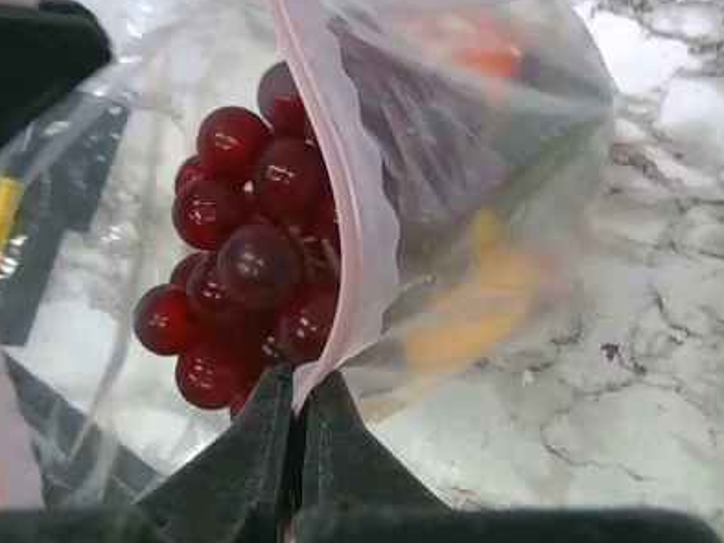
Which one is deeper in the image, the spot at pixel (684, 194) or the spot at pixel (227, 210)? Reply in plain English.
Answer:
That's the spot at pixel (684, 194).
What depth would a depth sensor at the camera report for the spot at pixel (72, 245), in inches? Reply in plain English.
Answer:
About 21.3 in from the camera.
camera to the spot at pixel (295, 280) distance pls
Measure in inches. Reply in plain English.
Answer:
Looks like 6.4 in.
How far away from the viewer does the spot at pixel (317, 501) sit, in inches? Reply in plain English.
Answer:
It's roughly 3.1 in from the lens.
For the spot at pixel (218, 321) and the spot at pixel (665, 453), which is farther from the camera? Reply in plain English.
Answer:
The farther one is the spot at pixel (665, 453).
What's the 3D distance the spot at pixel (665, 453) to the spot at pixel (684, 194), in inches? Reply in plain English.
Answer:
They're about 5.3 in apart.
